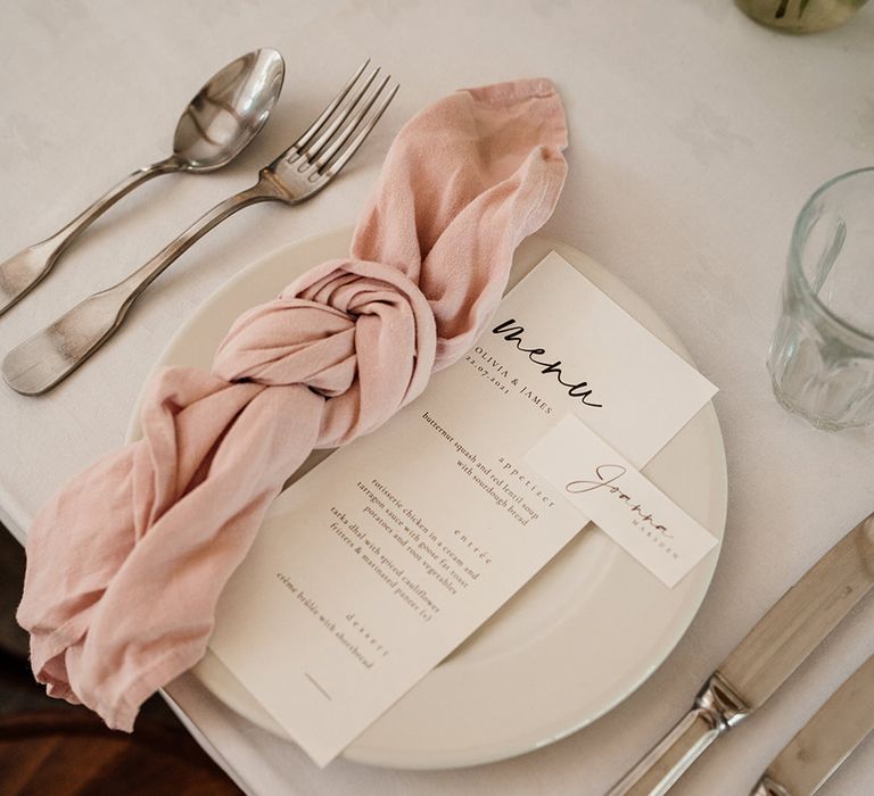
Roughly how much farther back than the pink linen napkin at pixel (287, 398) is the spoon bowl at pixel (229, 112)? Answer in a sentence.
Measured from the camera, the spoon bowl at pixel (229, 112) sits behind the pink linen napkin at pixel (287, 398) by 5.4 in.
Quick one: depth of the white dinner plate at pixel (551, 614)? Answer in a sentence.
From the viewpoint of this photo, the white dinner plate at pixel (551, 614) is 21.4 in away.
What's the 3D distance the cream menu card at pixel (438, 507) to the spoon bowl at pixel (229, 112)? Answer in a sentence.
The cream menu card at pixel (438, 507) and the spoon bowl at pixel (229, 112) sit about 9.4 in from each other.
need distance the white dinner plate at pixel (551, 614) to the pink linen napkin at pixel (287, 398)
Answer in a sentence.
The distance of the white dinner plate at pixel (551, 614) from the pink linen napkin at pixel (287, 398) is about 5.3 in.
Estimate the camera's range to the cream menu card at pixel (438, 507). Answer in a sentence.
The estimated depth of the cream menu card at pixel (438, 507) from the camera is 22.4 in.
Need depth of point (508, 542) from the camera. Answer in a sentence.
In camera coordinates, point (508, 542) has a depth of 22.0 in.
